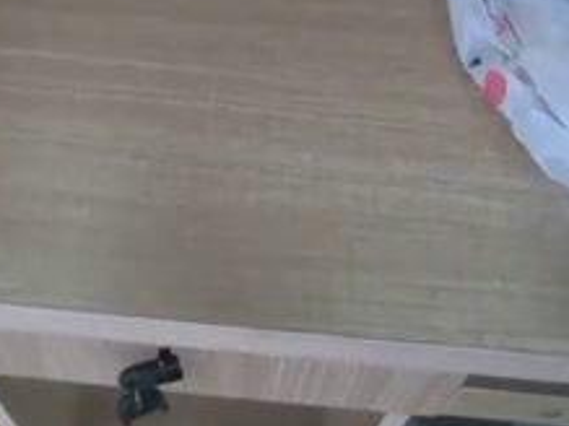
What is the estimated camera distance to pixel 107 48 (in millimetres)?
405

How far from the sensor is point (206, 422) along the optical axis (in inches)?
35.12

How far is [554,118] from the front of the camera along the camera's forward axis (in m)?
0.378

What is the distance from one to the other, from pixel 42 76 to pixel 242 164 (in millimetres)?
106

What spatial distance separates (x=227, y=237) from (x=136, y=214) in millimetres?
41

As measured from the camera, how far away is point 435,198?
38.3cm

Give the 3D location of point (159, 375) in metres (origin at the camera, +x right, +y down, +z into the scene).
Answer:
(-0.055, 0.073, 0.384)

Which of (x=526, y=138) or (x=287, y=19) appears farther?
(x=287, y=19)

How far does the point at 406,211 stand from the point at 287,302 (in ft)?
0.229

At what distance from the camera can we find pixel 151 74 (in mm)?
400

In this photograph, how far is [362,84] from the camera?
409 mm

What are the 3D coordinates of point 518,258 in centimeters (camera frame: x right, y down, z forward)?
(10.1, 2.0, 37.3)

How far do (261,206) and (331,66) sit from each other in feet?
0.282

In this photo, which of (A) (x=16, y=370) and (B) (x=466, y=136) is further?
(A) (x=16, y=370)

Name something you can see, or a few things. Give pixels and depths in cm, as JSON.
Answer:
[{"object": "bag", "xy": [528, 55], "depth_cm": 39.3}]

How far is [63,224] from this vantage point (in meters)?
0.359

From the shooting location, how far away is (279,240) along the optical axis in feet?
1.199

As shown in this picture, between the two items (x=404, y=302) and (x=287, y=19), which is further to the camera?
(x=287, y=19)
